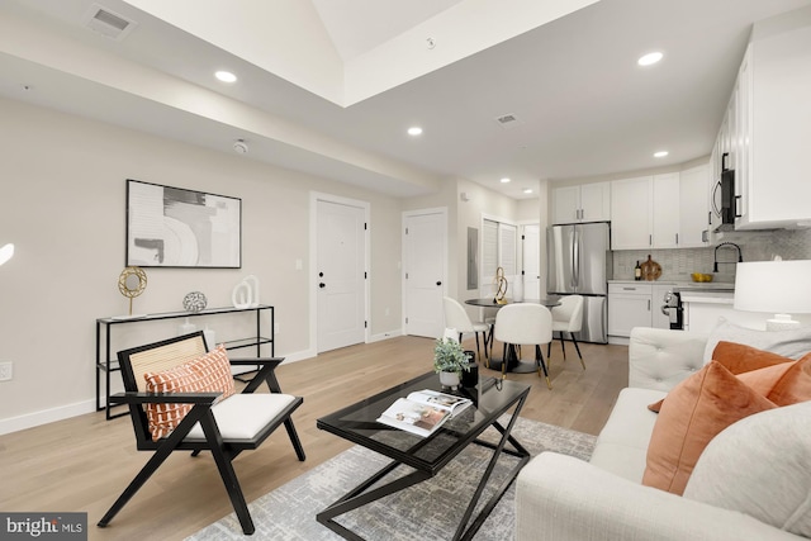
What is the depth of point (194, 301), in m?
3.382
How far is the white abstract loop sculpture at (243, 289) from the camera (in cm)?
388.1
